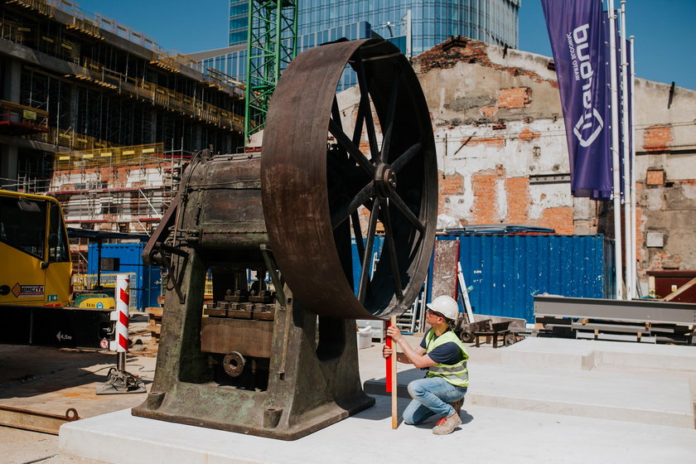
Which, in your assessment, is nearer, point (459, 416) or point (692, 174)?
point (459, 416)

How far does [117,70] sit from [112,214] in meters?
16.3

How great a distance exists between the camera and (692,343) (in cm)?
1220

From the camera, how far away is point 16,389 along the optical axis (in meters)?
8.16

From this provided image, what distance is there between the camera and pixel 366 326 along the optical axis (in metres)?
13.2

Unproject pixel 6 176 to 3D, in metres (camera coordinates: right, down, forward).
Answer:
(-19.28, -3.15, 36.25)

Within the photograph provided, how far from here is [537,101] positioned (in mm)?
22156

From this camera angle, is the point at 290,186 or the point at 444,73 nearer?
the point at 290,186

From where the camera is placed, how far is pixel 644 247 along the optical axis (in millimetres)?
21094

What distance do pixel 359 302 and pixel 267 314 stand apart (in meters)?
0.95

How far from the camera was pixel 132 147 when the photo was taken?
3909cm

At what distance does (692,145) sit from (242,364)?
788 inches

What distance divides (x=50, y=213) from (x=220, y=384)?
17.9ft

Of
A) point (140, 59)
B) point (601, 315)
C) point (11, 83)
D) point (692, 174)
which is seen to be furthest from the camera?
point (140, 59)

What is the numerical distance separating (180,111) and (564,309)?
38965 millimetres

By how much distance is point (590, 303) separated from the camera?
40.0ft

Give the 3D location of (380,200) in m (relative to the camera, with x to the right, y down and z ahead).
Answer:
(0.25, -0.24, 4.88)

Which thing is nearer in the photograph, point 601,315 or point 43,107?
point 601,315

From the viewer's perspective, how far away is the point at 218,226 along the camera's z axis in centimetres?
518

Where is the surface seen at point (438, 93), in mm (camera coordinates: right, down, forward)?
(3315, -5071, 23484)

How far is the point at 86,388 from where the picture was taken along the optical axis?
26.7 ft

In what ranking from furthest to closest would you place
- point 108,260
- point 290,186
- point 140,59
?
point 140,59 > point 108,260 > point 290,186

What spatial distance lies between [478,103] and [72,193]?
2185 cm
